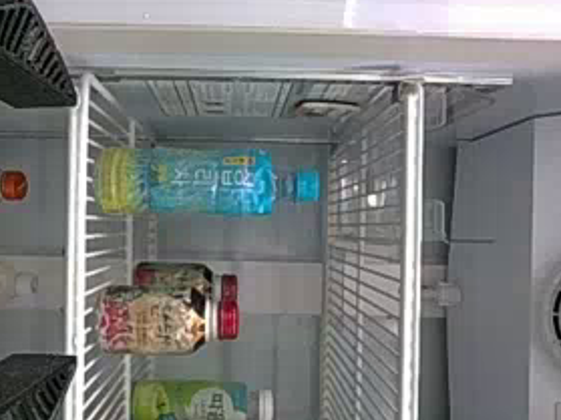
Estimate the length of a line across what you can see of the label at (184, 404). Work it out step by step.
Actual size: about 13.9 cm
Edges: (133, 404), (248, 404)
Size in the image = 248 - 133 = 115 px
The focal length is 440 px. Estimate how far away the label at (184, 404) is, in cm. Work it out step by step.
Distance = focal length * actual size / size in the image = 440 * 13.9 / 115 = 53.2 cm
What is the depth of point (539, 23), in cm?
30.9
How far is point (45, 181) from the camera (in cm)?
70.9
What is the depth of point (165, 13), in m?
0.31
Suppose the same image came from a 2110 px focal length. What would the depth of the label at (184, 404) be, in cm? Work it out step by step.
Distance = focal length * actual size / size in the image = 2110 * 13.9 / 115 = 255.0 cm
